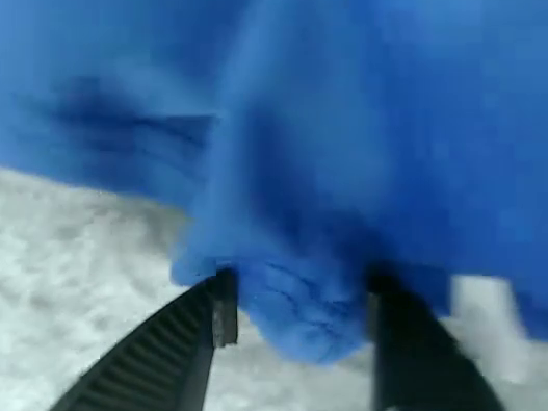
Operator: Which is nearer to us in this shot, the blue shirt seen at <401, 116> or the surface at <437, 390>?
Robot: That's the surface at <437, 390>.
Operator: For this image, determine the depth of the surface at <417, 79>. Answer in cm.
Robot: Roughly 10.3 centimetres from the viewpoint.
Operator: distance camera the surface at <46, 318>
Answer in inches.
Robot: That's 5.2 inches.
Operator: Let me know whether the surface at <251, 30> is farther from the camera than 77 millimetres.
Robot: Yes
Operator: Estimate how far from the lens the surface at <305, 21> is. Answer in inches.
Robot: 3.9 inches, roughly.
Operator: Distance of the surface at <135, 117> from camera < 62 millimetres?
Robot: No
